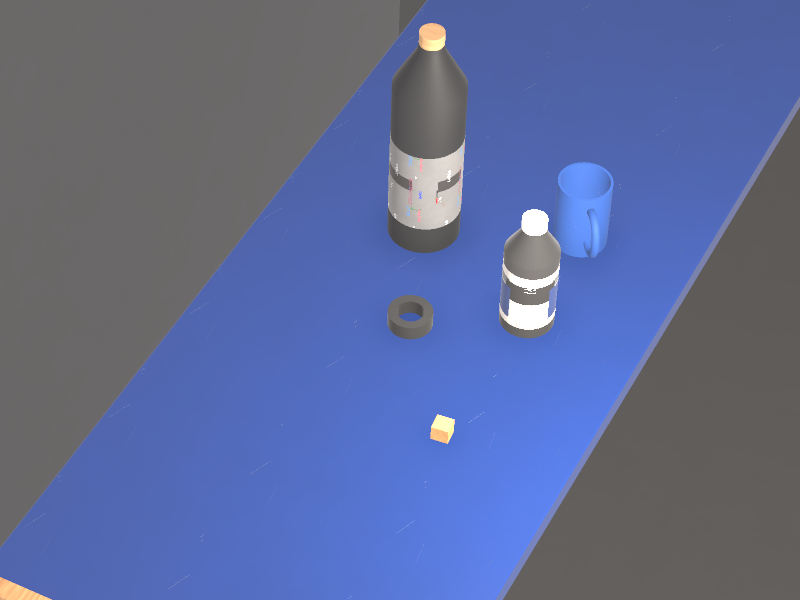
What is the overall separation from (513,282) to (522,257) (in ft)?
0.13

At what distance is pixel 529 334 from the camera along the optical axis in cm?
316.3

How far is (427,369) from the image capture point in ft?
10.27

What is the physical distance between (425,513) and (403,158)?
1.440 ft

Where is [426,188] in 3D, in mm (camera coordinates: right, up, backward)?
(31, 131, -3182)

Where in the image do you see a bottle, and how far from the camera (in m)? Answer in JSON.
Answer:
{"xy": [530, 278], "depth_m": 3.096}

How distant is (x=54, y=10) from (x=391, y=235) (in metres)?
0.49

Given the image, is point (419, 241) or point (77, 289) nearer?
point (419, 241)

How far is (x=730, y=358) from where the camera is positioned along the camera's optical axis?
14.545 ft

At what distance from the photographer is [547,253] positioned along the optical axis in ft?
10.12

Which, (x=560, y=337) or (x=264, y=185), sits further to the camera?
(x=264, y=185)

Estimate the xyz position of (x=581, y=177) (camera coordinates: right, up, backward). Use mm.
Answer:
(218, 147, -3253)

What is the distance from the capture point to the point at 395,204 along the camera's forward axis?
10.585ft

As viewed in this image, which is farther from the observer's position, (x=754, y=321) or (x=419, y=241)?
(x=754, y=321)

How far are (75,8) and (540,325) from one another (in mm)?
701

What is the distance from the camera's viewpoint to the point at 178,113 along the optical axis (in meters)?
3.72

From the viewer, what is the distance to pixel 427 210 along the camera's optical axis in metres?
3.21

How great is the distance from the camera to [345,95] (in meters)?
4.30
